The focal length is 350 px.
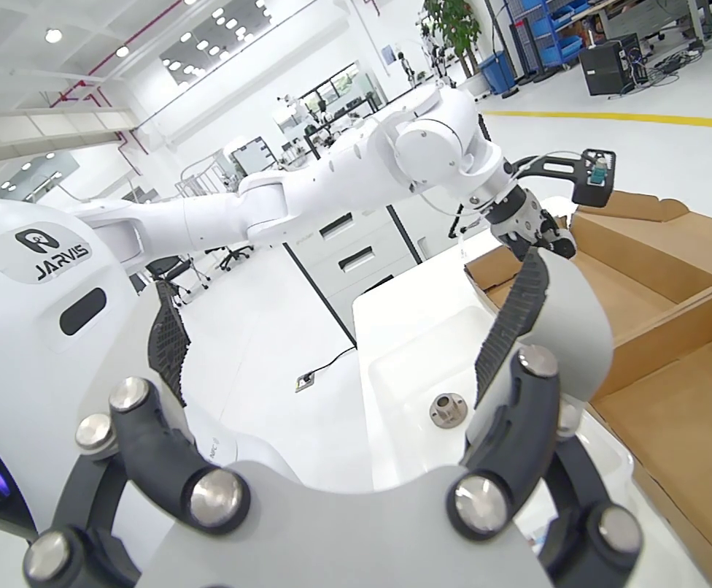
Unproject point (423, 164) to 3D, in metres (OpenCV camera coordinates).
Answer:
(0.071, -0.142, 0.380)

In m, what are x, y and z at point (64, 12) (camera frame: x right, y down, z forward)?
(-3.819, -3.644, 3.998)

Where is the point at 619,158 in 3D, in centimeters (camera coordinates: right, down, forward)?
(168.6, -85.7, 213.0)

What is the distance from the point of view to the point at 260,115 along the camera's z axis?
5.901 metres

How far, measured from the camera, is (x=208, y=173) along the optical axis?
577.7 centimetres

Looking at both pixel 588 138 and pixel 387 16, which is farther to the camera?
pixel 387 16

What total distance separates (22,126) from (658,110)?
25.243 feet

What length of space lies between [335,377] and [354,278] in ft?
2.843

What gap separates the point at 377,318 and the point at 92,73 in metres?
7.447

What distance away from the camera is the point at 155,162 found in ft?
19.821

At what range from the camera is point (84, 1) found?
4025 millimetres

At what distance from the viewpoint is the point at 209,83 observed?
18.554 ft

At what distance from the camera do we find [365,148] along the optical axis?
1.293 ft

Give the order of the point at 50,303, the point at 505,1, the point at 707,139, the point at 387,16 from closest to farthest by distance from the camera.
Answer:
the point at 50,303 → the point at 707,139 → the point at 505,1 → the point at 387,16

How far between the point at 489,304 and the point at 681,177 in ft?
6.160

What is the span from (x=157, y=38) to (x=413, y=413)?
7301mm

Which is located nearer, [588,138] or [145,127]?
[588,138]

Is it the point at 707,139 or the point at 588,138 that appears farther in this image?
the point at 588,138

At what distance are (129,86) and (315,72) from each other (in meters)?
3.220

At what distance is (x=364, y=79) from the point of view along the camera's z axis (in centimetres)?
557.1

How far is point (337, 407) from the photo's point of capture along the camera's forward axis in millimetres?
1714

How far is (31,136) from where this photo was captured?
4.864 meters

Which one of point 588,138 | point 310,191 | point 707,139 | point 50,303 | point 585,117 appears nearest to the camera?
point 50,303
